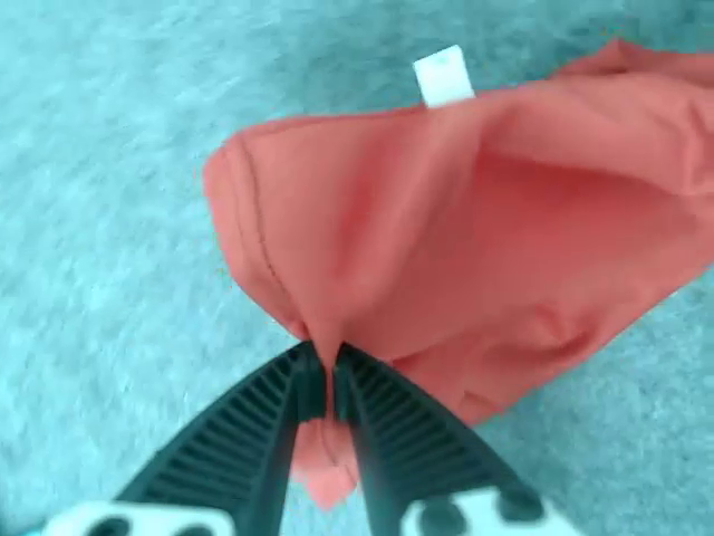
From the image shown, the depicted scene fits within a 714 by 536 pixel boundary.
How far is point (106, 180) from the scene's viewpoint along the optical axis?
235mm

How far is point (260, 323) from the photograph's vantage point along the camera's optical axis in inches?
9.92

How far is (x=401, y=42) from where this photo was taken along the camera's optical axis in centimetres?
20.9

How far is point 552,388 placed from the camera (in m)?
0.244

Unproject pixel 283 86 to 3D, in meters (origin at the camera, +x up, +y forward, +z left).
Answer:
(0.076, 0.217, 0.027)

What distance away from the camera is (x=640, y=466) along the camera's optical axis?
0.256 m

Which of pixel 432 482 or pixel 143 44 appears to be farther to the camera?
pixel 143 44

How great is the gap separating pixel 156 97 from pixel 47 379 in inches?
6.25

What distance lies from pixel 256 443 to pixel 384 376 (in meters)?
0.034

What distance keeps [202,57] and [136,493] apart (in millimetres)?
186

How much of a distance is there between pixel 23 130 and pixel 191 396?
0.150 m

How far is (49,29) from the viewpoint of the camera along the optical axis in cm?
22.0

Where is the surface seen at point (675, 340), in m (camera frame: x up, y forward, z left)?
(-0.036, 0.237, -0.154)

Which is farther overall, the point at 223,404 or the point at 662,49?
the point at 662,49

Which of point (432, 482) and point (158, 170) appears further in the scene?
point (158, 170)

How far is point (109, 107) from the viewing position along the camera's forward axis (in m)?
0.226

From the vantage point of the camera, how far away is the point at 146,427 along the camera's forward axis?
273mm

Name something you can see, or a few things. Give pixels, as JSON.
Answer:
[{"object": "white tag", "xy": [443, 76]}]
